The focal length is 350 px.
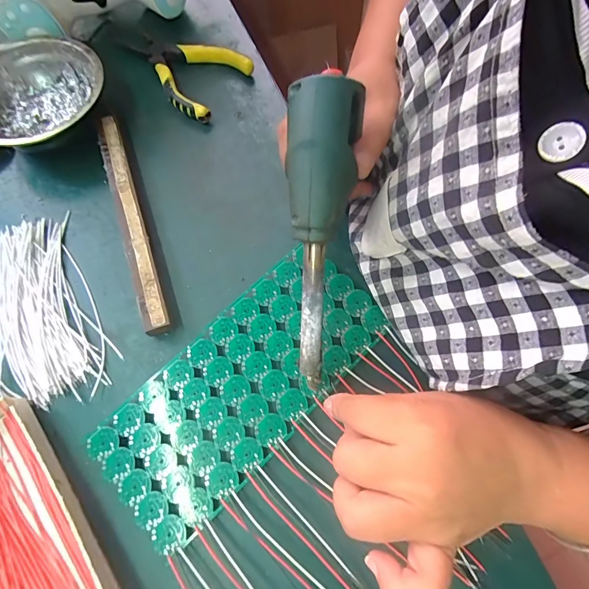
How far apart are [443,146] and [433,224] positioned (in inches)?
1.61

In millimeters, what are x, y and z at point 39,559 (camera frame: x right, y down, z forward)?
(-159, 166, 215)

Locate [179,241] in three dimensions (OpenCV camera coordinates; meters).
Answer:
(-0.100, -0.046, 0.300)

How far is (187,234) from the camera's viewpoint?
0.994 feet

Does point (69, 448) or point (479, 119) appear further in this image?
point (69, 448)

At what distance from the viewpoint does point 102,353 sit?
0.263 meters

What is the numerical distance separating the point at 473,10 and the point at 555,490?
24.4 centimetres

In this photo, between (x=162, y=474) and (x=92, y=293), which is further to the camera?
(x=92, y=293)

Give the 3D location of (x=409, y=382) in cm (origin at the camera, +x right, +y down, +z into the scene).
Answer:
(8.0, 6.1, 24.6)

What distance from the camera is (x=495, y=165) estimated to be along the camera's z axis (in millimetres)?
169

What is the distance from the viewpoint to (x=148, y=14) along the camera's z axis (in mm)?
372

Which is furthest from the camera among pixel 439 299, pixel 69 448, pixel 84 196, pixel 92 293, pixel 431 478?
pixel 84 196

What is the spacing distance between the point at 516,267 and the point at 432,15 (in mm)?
144

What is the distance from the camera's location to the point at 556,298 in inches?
6.83

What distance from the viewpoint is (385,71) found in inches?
9.67

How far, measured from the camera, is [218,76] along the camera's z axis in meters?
0.353

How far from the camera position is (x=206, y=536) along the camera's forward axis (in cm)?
21.8

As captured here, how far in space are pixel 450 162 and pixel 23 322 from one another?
31.8 cm

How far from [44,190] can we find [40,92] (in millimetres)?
110

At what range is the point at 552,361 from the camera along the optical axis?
167 mm

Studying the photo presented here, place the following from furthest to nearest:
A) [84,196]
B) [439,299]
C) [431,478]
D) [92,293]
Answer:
[84,196]
[92,293]
[439,299]
[431,478]

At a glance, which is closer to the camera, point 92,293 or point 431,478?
point 431,478
